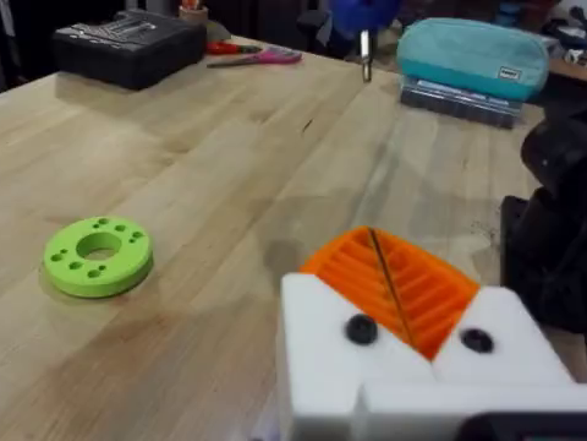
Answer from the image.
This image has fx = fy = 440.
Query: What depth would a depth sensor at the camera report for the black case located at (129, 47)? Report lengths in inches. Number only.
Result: 26.2
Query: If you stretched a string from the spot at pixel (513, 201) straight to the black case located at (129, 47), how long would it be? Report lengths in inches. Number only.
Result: 22.7
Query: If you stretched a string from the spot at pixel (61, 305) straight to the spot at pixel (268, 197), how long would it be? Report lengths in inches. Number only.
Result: 9.7
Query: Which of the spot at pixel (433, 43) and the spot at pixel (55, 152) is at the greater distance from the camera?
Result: spot at pixel (433, 43)
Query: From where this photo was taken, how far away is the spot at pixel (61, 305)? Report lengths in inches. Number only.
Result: 13.5
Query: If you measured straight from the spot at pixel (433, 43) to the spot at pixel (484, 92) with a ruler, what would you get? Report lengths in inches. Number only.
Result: 4.8
